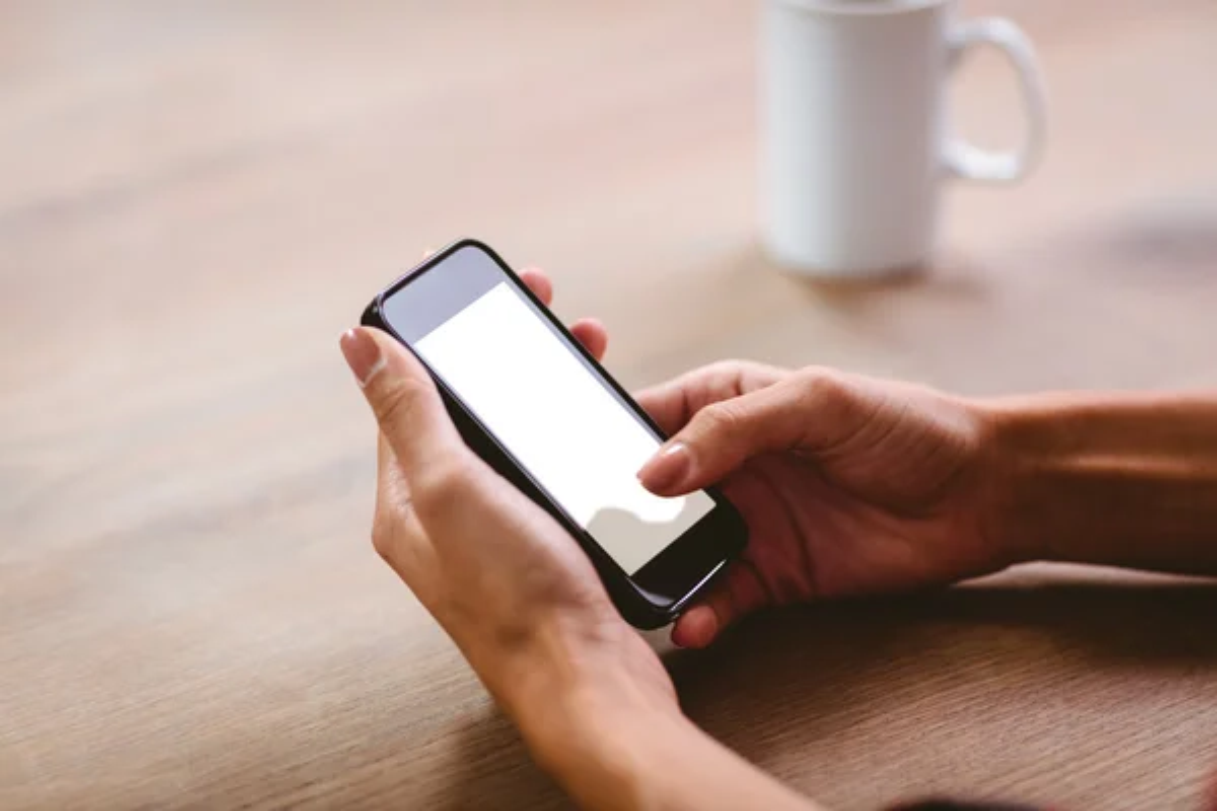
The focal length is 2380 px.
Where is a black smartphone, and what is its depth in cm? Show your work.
Position in the image: (556, 426)
Edges: (414, 268), (698, 593)
Apparent size = sqrt((698 - 414)^2 + (593 - 268)^2) = 432 px
True size ≈ 11.8 cm
Depth = focal length * true size / apparent size = 2380 * 11.8 / 432 = 65.0 cm
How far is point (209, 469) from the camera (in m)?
0.754
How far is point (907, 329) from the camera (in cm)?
82.1
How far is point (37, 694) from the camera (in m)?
0.654
